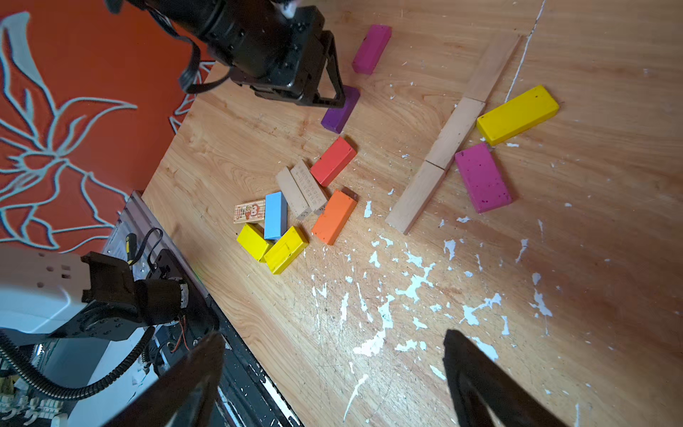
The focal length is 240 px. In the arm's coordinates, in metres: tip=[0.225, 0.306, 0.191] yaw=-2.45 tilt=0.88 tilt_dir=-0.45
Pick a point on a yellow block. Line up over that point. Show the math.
Yellow block: at (534, 105)
Spot straight below the gripper: (412, 311)
Error right in the picture ≈ 0.131 m
Error up in the picture ≈ 0.177 m
Picture right, in the arm's axes = (cos(yaw), sin(yaw)) = (cos(-2.45), sin(-2.45)) = (-0.770, -0.638)
Picture up, in the arm's axes = (-sin(yaw), cos(yaw)) = (0.638, -0.770)
Move = error right * picture right + error up * picture up = 0.131 * (-0.770, -0.638) + 0.177 * (0.638, -0.770) = (0.012, -0.220) m
Goal = tip + move = (0.225, 0.306) + (0.012, -0.220) = (0.237, 0.086) m
Length of the move = sqrt(0.012^2 + (-0.220)^2) = 0.220 m
Lined up before the move (within 0.02 m)? 0.220 >= 0.02, so no
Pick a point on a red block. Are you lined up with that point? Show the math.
Red block: at (340, 153)
Spot straight below the gripper: (412, 311)
Error right in the picture ≈ -0.071 m
Error up in the picture ≈ 0.176 m
Picture right, in the arm's axes = (cos(yaw), sin(yaw)) = (cos(-2.45), sin(-2.45)) = (-0.770, -0.638)
Picture up, in the arm's axes = (-sin(yaw), cos(yaw)) = (0.638, -0.770)
Move = error right * picture right + error up * picture up = -0.071 * (-0.770, -0.638) + 0.176 * (0.638, -0.770) = (0.167, -0.090) m
Goal = tip + move = (0.225, 0.306) + (0.167, -0.090) = (0.392, 0.216) m
Length of the move = sqrt(0.167^2 + (-0.090)^2) = 0.190 m
Lined up (within 0.02 m)? 0.190 >= 0.02, so no
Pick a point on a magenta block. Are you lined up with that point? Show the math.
Magenta block: at (487, 190)
Spot straight below the gripper: (412, 311)
Error right in the picture ≈ 0.080 m
Error up in the picture ≈ 0.105 m
Picture right, in the arm's axes = (cos(yaw), sin(yaw)) = (cos(-2.45), sin(-2.45)) = (-0.770, -0.638)
Picture up, in the arm's axes = (-sin(yaw), cos(yaw)) = (0.638, -0.770)
Move = error right * picture right + error up * picture up = 0.080 * (-0.770, -0.638) + 0.105 * (0.638, -0.770) = (0.005, -0.132) m
Goal = tip + move = (0.225, 0.306) + (0.005, -0.132) = (0.230, 0.174) m
Length of the move = sqrt(0.005^2 + (-0.132)^2) = 0.132 m
Lined up (within 0.02 m)? 0.132 >= 0.02, so no
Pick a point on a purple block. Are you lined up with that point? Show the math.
Purple block: at (335, 117)
Spot straight below the gripper: (412, 311)
Error right in the picture ≈ -0.079 m
Error up in the picture ≈ 0.229 m
Picture right, in the arm's axes = (cos(yaw), sin(yaw)) = (cos(-2.45), sin(-2.45)) = (-0.770, -0.638)
Picture up, in the arm's axes = (-sin(yaw), cos(yaw)) = (0.638, -0.770)
Move = error right * picture right + error up * picture up = -0.079 * (-0.770, -0.638) + 0.229 * (0.638, -0.770) = (0.207, -0.126) m
Goal = tip + move = (0.225, 0.306) + (0.207, -0.126) = (0.432, 0.180) m
Length of the move = sqrt(0.207^2 + (-0.126)^2) = 0.242 m
Lined up (within 0.02 m)? 0.242 >= 0.02, so no
